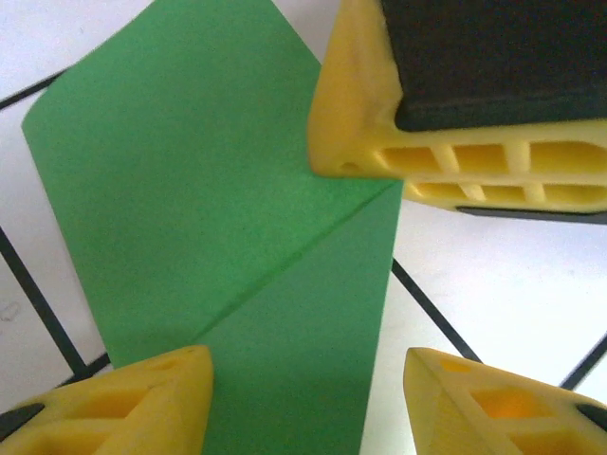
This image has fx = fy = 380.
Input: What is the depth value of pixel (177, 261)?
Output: Depth: 11.7 cm.
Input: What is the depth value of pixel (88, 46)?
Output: Depth: 14.7 cm.
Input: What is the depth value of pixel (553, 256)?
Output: Depth: 13.8 cm.
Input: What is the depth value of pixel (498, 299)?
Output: Depth: 13.2 cm.
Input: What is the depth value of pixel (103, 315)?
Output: Depth: 11.8 cm.
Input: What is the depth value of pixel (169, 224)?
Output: Depth: 11.9 cm.
